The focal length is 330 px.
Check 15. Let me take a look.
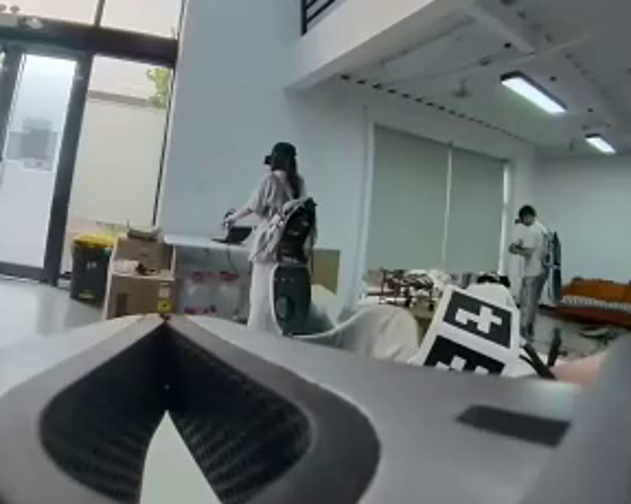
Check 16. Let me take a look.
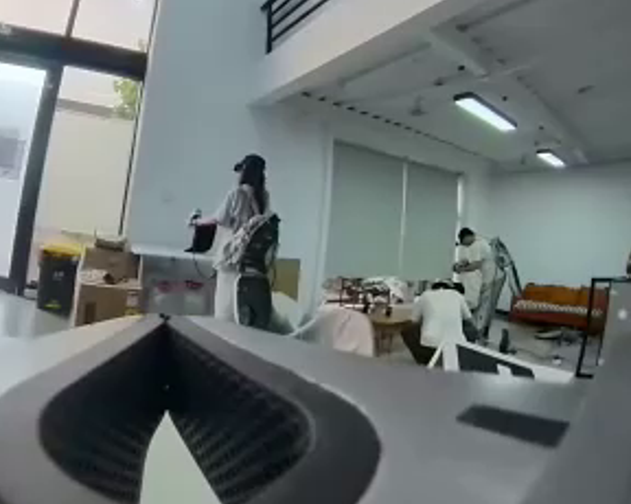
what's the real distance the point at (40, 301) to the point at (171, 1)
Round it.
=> 3.5 m.
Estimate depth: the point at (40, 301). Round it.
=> 2.3 m.
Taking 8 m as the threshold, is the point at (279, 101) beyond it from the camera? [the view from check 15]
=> No.
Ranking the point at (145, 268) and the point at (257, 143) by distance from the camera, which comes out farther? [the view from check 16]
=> The point at (257, 143).
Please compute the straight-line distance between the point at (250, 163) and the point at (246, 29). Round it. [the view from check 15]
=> 1.5 m.
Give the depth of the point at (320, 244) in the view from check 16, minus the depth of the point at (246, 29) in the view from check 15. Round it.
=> 1.3 m.
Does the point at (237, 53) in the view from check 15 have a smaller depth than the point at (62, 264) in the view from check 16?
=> No.
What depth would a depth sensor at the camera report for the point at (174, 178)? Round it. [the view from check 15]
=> 2.9 m.
